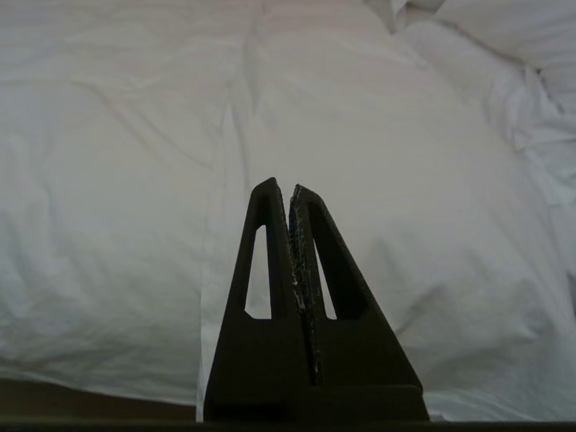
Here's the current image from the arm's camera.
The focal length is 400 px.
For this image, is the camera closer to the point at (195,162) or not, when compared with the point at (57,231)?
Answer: no
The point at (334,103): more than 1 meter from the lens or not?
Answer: no
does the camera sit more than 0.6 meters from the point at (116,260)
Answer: no
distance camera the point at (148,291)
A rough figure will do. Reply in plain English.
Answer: Around 0.42 meters.
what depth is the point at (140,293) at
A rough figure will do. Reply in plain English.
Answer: I'd estimate 0.42 meters.
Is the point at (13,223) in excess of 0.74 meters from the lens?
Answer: no
